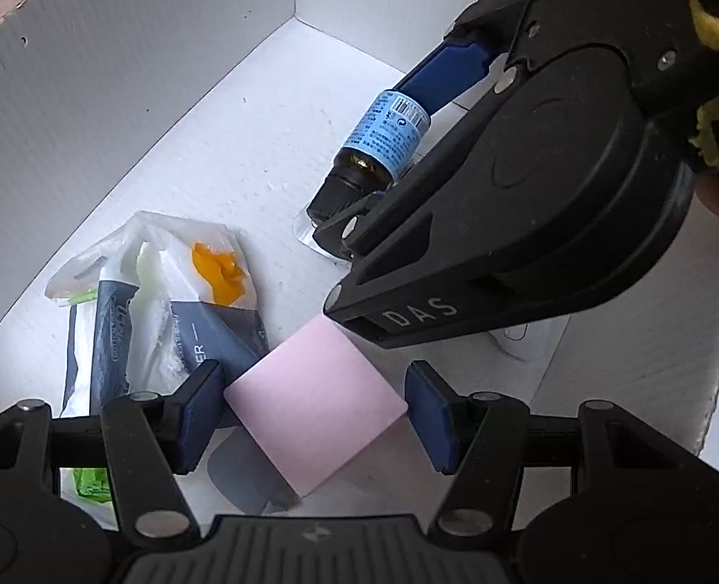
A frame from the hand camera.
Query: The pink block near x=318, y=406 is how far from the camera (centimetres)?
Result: 14.3 cm
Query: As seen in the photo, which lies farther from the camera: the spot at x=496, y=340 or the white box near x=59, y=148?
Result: the spot at x=496, y=340
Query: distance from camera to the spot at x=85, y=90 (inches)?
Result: 6.4 in
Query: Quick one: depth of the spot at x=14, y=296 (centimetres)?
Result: 18.7 cm
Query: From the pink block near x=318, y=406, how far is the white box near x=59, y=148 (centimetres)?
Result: 13.6 cm
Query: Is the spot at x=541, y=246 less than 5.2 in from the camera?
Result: yes
